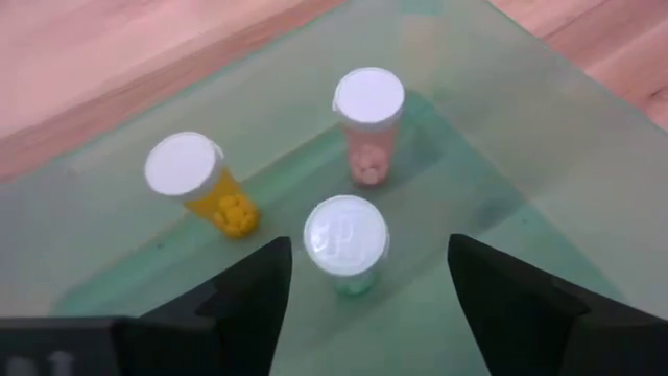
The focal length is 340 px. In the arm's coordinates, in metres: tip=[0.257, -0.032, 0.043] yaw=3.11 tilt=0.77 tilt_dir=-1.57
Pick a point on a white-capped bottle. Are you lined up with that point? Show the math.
White-capped bottle: at (347, 239)
Going straight down, the gripper lands at: (368, 250)
Offset right in the picture ≈ -0.007 m
Offset up in the picture ≈ 0.004 m
Picture right, in the arm's axes = (cos(yaw), sin(yaw)) = (cos(3.11), sin(3.11)) = (-1.000, 0.032)
Picture up, in the arm's axes = (-sin(yaw), cos(yaw)) = (-0.032, -1.000)
Move = offset right * picture right + offset up * picture up = -0.007 * (-1.000, 0.032) + 0.004 * (-0.032, -1.000) = (0.007, -0.004) m
New position = tip + move = (0.257, -0.032) + (0.007, -0.004) = (0.264, -0.036) m
Length of the move = sqrt(0.007^2 + (-0.004)^2) = 0.008 m
Lined up (within 0.02 m)? 0.008 < 0.02, so yes
